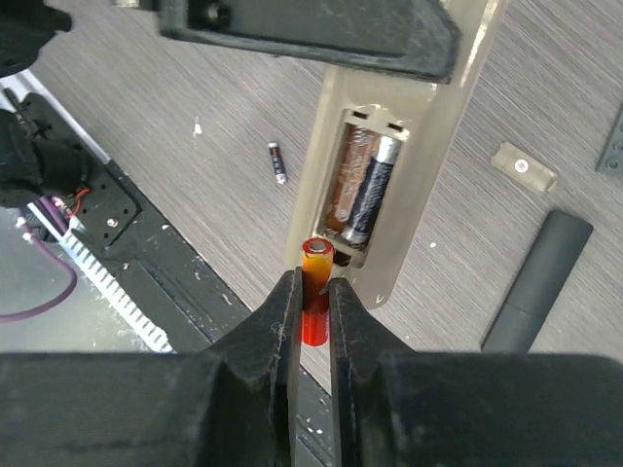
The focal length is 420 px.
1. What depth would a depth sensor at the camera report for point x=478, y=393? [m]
0.032
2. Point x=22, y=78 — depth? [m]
0.518
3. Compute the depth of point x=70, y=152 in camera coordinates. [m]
0.472
